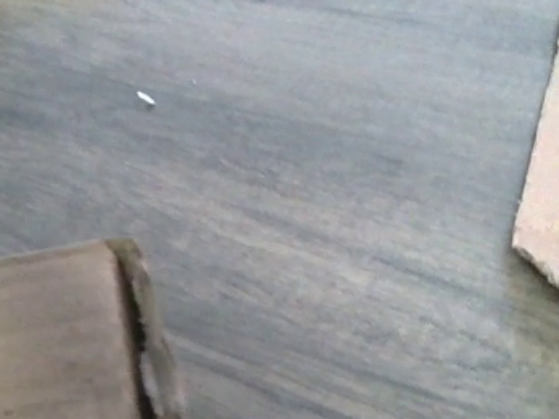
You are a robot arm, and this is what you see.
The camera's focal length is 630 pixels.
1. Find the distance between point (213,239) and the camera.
23.1 centimetres
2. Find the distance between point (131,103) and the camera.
30.6 centimetres
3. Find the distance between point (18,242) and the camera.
22.2 centimetres
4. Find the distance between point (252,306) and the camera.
20.6 centimetres
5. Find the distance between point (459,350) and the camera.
19.8 centimetres
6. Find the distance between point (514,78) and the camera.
34.6 centimetres
